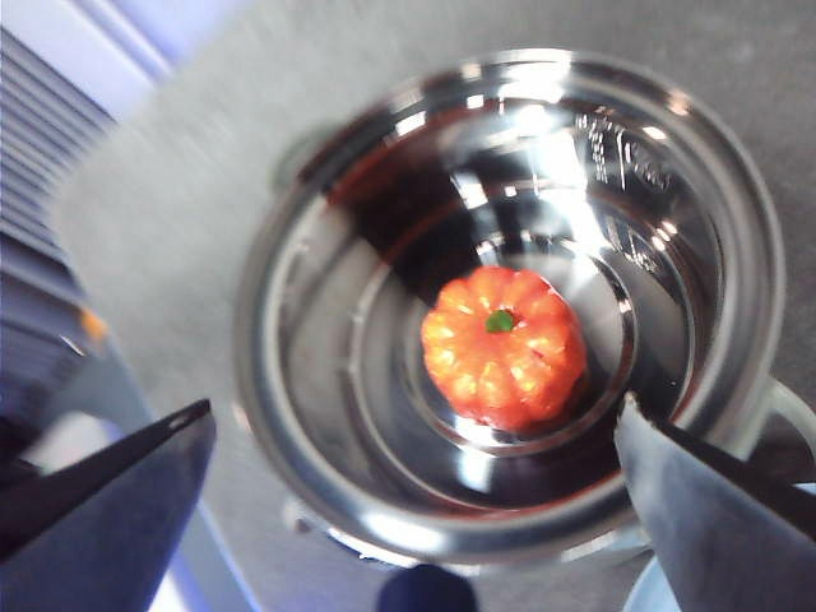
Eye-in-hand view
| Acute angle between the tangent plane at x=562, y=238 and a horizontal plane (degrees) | 64 |
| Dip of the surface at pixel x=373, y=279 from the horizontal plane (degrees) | 79 |
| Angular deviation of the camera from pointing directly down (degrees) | 32 |
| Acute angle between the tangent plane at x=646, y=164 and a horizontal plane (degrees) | 72 |
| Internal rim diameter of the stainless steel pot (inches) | 8.1 |
